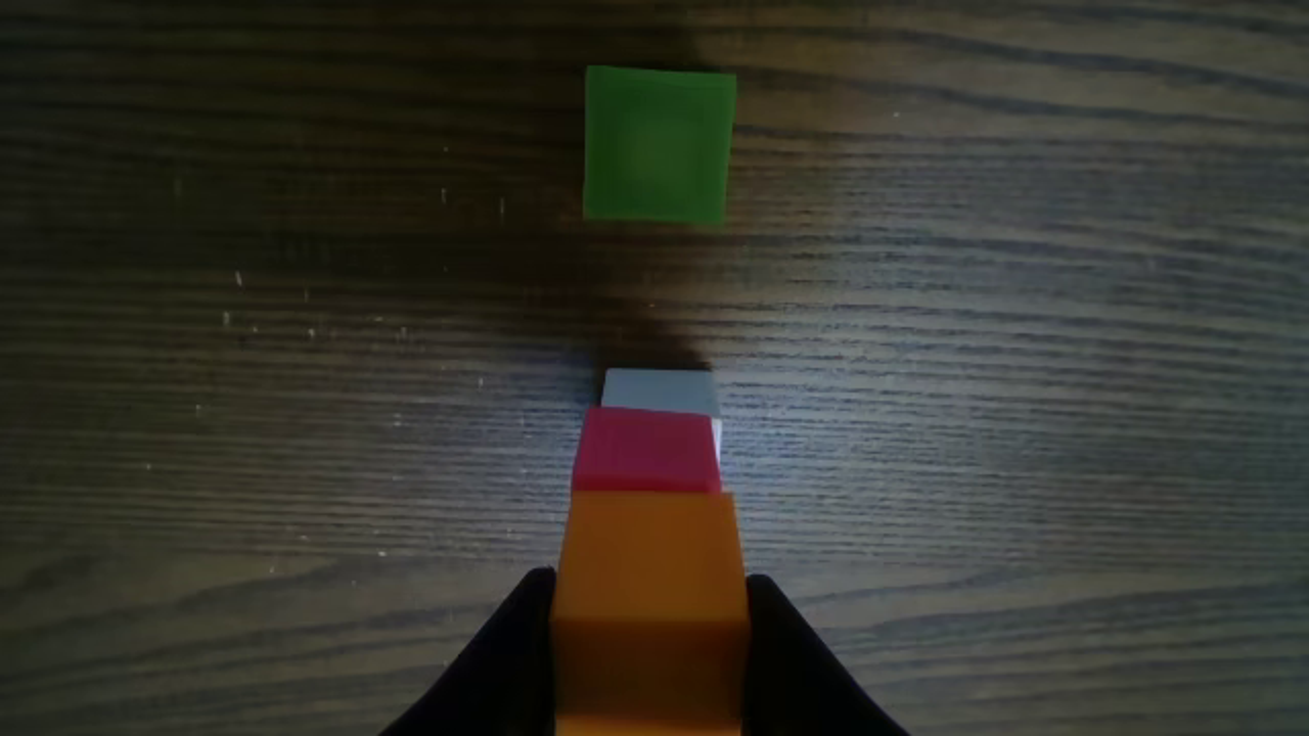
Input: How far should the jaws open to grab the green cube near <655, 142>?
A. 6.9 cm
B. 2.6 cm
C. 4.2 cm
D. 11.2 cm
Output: B. 2.6 cm
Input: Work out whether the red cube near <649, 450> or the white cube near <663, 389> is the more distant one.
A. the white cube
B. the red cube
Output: A. the white cube
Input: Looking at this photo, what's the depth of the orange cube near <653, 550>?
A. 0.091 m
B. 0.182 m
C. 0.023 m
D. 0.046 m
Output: A. 0.091 m
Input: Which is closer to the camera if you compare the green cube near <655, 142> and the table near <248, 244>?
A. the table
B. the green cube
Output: B. the green cube
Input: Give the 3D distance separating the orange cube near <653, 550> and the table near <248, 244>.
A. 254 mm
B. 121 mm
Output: B. 121 mm
